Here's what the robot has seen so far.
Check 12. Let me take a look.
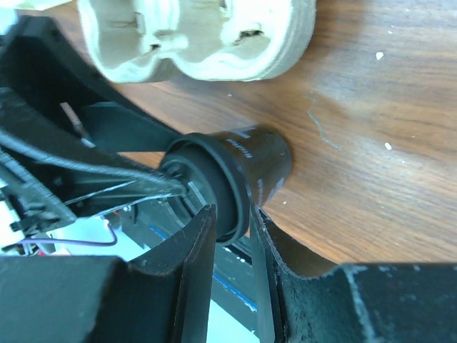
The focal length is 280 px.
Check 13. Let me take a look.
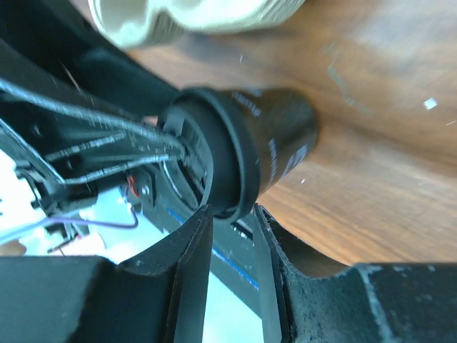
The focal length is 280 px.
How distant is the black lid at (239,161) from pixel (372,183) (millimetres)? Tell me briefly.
Roughly 116 millimetres.
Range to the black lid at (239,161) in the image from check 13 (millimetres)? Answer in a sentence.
I'd estimate 145 millimetres.
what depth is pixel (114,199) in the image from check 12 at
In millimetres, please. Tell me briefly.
Estimated at 203 millimetres.
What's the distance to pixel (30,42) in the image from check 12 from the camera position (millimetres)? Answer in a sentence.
Its depth is about 152 millimetres.
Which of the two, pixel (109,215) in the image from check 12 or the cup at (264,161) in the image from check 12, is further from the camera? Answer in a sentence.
My answer is pixel (109,215) in the image from check 12.
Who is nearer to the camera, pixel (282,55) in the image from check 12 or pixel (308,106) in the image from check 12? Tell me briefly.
Looks like pixel (282,55) in the image from check 12.
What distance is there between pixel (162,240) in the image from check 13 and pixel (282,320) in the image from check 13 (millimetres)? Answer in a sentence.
It comes to 50 millimetres.
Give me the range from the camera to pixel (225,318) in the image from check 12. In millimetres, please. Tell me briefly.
Looks like 420 millimetres.
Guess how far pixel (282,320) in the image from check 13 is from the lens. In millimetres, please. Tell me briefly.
Somewhere near 61 millimetres.
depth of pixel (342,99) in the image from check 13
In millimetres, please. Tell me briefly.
Around 200 millimetres.
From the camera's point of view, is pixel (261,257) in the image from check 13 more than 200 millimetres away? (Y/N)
N
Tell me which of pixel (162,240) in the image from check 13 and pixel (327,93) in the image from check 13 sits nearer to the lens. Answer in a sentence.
I'd say pixel (162,240) in the image from check 13.
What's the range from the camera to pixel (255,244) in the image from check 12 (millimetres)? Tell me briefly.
Close to 115 millimetres.
